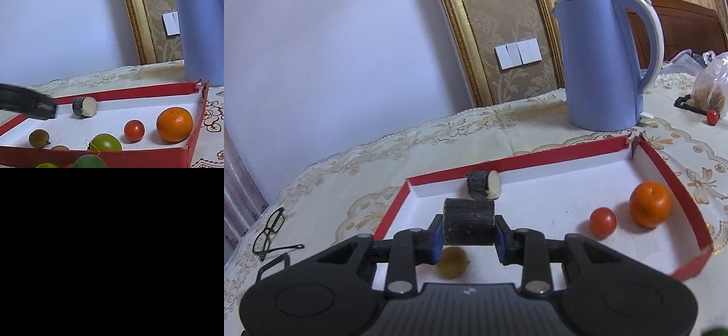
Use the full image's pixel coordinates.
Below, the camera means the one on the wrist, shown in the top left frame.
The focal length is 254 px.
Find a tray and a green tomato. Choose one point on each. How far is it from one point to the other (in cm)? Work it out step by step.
Tray: pixel (125, 164), depth ≈ 24.0 cm
Green tomato: pixel (105, 143), depth ≈ 27.0 cm
Difference in the image plane ≈ 2.5 cm
Depth difference = 27.0 - 24.0 = 3.0 cm
Straight-line distance = √(difference in the image plane² + depth difference²) = √(2.5² + 3.0²) = 3.9 cm
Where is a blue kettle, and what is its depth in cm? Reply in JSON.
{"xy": [214, 29], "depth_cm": 38.8}
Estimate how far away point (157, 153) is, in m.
0.218
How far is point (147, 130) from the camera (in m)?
0.332
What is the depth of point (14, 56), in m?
1.171
